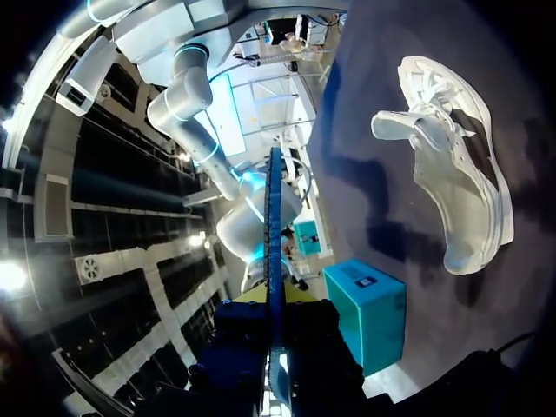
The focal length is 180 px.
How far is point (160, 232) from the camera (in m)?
4.38
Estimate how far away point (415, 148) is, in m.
0.15
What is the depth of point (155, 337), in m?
3.06
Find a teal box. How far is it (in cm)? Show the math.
Pixel: (306, 230)
Opposite edges: (304, 223), (310, 254)
Size in pixels = sqrt((310 - 304)**2 + (254 - 223)**2) = 32 px
True size ~ 28.5 cm
Depth = focal length * true size / size in pixels = 180 * 28.5 / 32 = 160.3 cm
